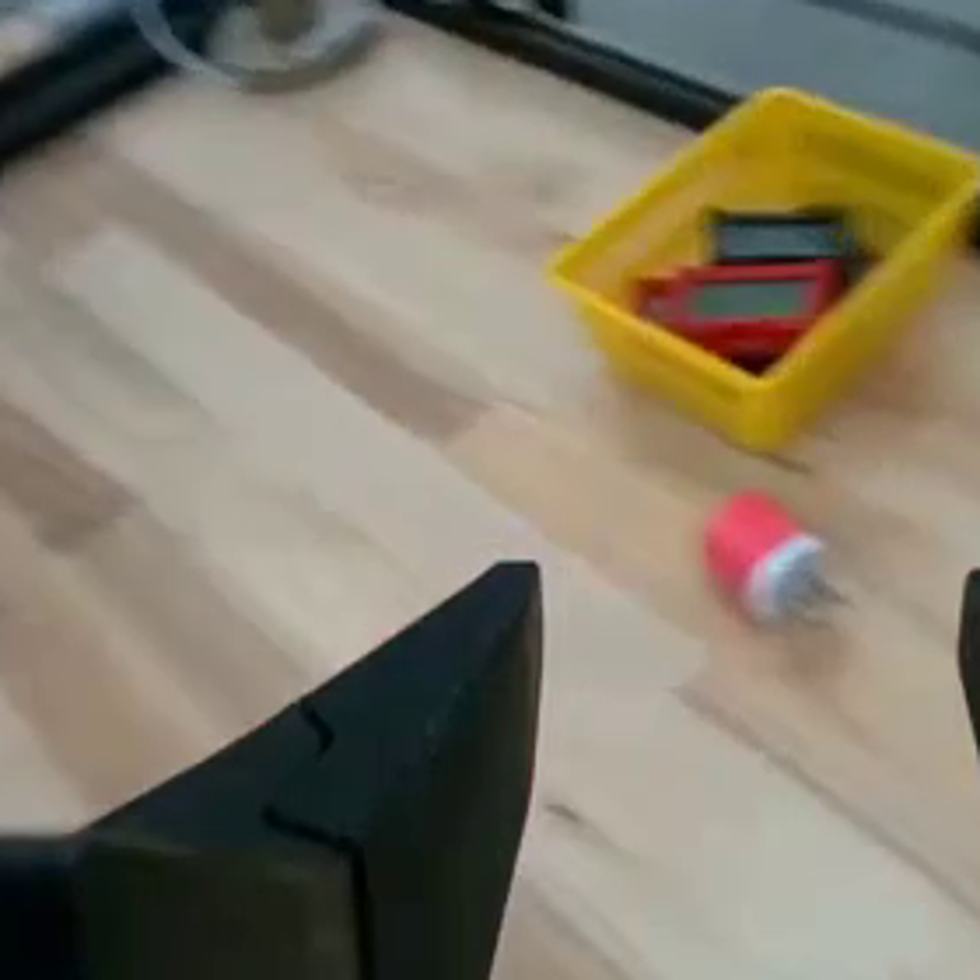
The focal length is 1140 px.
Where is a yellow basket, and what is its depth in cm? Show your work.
Pixel: (792, 152)
Edge pixels: (692, 145), (881, 347)
Apparent size = sqrt((881 - 692)^2 + (347 - 145)^2) = 277 px
Real size ≈ 12.2 cm
Depth = focal length * real size / apparent size = 1140 * 12.2 / 277 = 50.2 cm
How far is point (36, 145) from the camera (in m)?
0.673
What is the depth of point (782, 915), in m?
0.335
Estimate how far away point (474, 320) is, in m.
0.526
